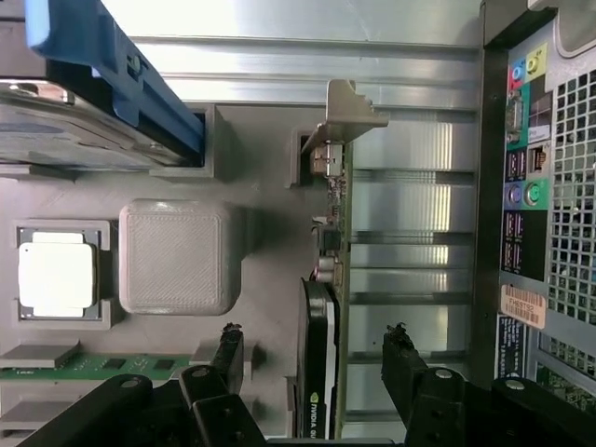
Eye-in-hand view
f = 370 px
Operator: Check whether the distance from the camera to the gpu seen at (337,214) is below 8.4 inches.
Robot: Yes.
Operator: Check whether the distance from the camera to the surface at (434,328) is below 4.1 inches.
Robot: No.
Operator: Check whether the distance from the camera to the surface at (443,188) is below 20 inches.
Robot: Yes.
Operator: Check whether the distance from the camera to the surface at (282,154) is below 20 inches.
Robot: Yes.
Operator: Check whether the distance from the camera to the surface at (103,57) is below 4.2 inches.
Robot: Yes.
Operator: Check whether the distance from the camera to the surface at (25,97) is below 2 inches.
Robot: No.
